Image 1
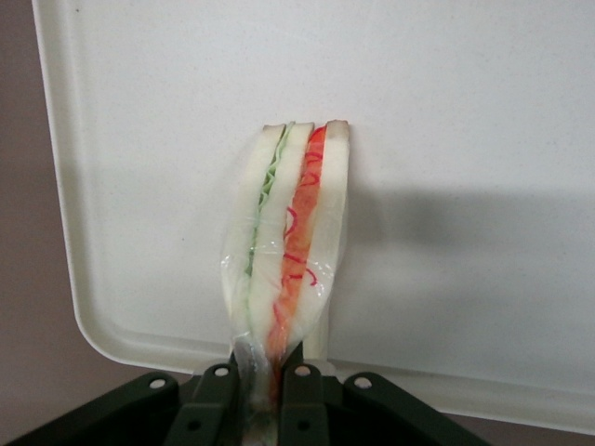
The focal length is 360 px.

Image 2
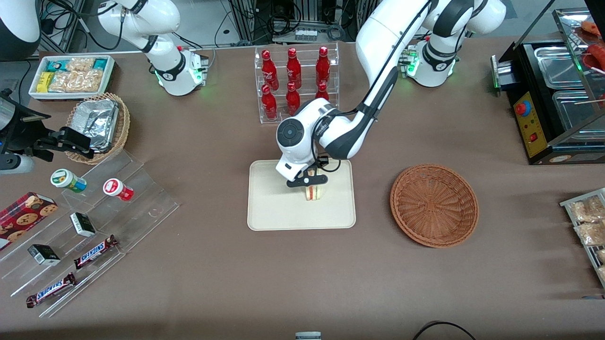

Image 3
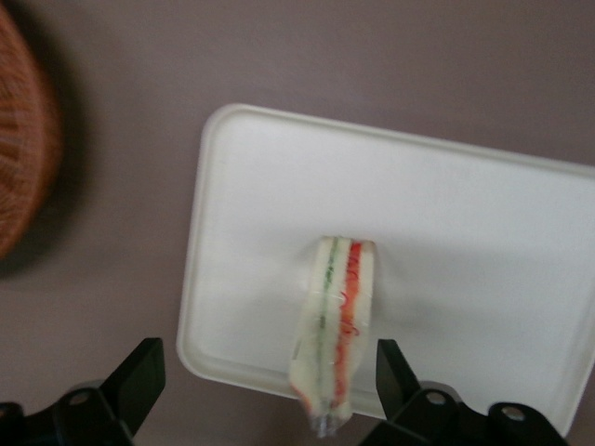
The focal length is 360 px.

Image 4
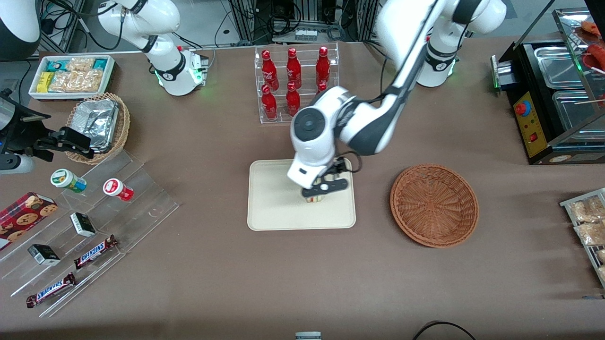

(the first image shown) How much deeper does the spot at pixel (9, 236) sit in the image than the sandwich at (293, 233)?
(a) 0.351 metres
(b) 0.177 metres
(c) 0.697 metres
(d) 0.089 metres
d
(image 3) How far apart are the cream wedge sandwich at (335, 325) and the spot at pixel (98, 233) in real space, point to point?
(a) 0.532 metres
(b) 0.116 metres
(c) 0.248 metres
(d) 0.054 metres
c
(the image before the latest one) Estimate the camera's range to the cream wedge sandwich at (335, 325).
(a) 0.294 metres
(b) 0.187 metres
a
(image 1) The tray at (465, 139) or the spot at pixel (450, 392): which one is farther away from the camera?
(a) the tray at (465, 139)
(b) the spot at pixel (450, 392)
b
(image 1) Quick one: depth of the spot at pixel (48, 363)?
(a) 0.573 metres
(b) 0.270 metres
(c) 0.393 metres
b
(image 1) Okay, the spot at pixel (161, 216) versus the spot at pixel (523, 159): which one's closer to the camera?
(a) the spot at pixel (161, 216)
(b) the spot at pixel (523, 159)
b
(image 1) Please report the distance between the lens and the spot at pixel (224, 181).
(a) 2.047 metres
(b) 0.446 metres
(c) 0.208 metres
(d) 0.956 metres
c
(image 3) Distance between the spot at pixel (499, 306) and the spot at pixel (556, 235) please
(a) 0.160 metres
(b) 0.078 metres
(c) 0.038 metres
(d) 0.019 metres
b
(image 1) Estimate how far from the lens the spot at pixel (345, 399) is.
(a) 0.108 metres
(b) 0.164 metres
a
